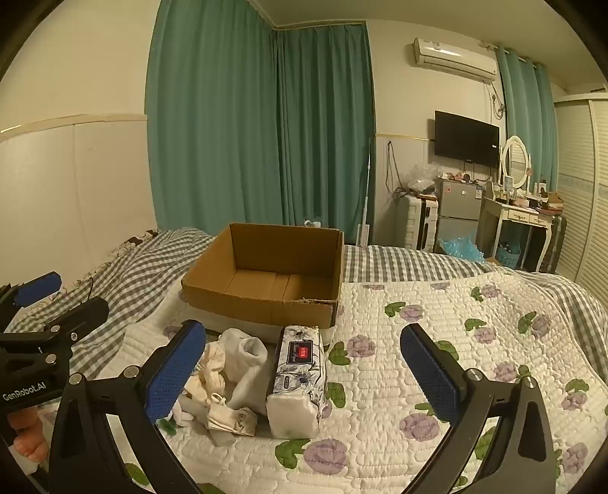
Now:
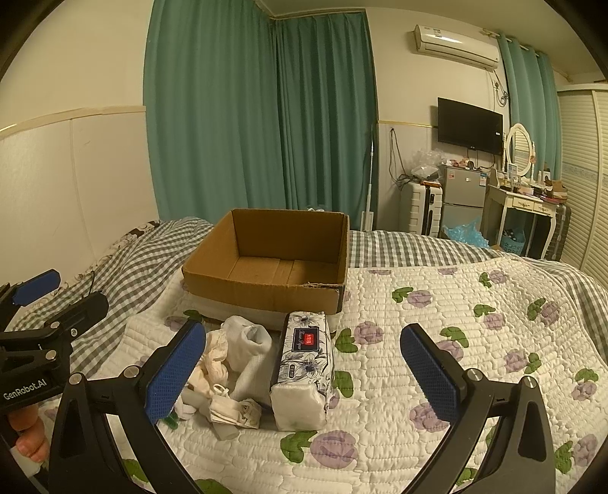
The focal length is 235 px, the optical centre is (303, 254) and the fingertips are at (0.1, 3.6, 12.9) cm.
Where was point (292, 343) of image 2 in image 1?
[286, 356]
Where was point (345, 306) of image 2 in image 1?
[338, 320]
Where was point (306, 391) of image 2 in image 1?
[300, 401]
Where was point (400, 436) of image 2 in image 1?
[390, 444]
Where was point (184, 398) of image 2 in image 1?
[182, 405]
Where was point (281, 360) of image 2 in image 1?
[277, 372]
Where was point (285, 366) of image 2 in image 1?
[281, 377]
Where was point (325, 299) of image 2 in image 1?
[319, 314]
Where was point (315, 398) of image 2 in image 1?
[308, 408]
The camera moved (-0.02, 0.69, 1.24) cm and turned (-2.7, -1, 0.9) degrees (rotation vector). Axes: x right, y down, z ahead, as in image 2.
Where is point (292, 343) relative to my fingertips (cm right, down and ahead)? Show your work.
Match in image 1: (286, 356)
Lens distortion: small
With the camera's turn undone = (286, 356) rotated by (2.7, 1, -0.9) degrees = (292, 343)
Disparity in x = 292 − 292 = 0 px, too small to triangulate
Depth ≈ 21.9 cm
Right of the camera ≈ -1.1 cm
Down from the camera ≈ 8.7 cm
From the fingertips = (right, down, depth) − fingertips = (-1.1, 8.7, 21.9) − (0.1, 3.6, 12.9) = (-1.2, 5.1, 9.0) cm
Between the fingers? no
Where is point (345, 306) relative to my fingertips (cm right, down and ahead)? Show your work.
Match in image 1: (338, 320)
Lens distortion: small
With the camera's turn undone = (338, 320) rotated by (2.7, 1, -0.9) degrees = (343, 308)
Disparity in x = 343 − 345 = -2 px, too small to triangulate
Depth ≈ 37.6 cm
Right of the camera ≈ 6.9 cm
Down from the camera ≈ 8.4 cm
From the fingertips = (right, down, depth) − fingertips = (6.9, 8.4, 37.6) − (0.1, 3.6, 12.9) = (6.8, 4.8, 24.7) cm
Between the fingers? no
